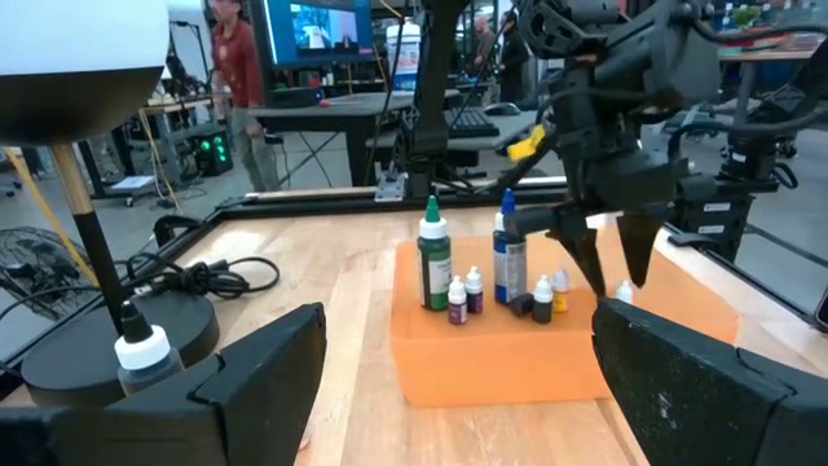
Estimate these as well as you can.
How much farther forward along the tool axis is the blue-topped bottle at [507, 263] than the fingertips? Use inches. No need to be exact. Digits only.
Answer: 11
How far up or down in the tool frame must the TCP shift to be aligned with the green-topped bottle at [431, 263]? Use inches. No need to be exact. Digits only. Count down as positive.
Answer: 4
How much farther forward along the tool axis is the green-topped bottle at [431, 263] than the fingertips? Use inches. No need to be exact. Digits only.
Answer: 11
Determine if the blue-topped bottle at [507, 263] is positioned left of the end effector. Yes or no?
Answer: No
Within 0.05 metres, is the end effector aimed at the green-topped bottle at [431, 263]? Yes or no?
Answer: No
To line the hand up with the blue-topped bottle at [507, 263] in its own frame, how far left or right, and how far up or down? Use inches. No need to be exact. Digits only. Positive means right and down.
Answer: 3, 4
